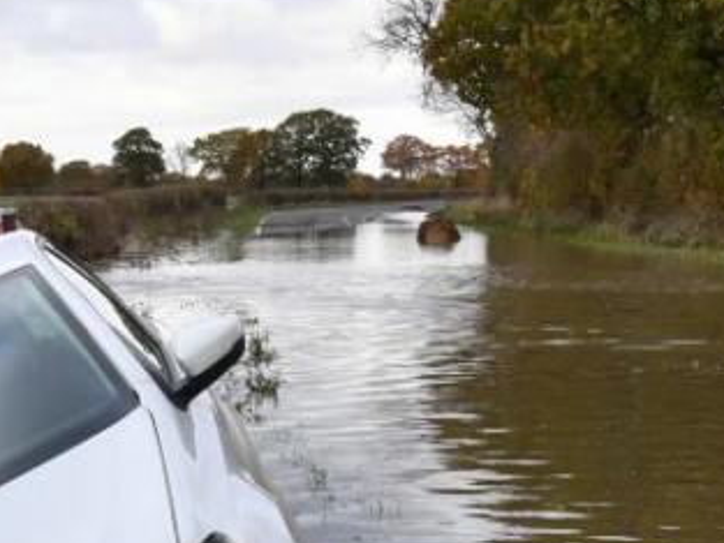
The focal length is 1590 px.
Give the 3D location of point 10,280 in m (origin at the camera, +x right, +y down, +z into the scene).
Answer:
(-1.08, 0.02, 4.86)

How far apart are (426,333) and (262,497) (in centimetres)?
1617

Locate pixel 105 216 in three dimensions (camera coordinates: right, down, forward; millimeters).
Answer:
(-7866, -1744, 48900)

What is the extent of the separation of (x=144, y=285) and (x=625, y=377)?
60.4ft

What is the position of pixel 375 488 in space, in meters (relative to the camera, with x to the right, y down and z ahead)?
(0.08, 1.30, 9.58)

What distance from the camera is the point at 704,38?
4173cm

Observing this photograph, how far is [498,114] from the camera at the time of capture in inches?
2433

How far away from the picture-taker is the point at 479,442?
446 inches

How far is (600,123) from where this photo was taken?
50.5 meters

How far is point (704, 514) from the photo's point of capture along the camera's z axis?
8.57m

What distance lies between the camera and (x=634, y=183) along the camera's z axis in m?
48.5

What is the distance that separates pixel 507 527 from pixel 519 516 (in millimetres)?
292

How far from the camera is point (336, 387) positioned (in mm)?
15074

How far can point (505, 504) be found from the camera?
9001 millimetres

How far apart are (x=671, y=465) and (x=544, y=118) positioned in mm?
45980

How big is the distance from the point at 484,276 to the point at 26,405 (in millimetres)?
28759

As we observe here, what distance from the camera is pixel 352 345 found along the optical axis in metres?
19.3

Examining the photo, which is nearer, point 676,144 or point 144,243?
point 676,144

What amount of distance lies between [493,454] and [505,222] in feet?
179
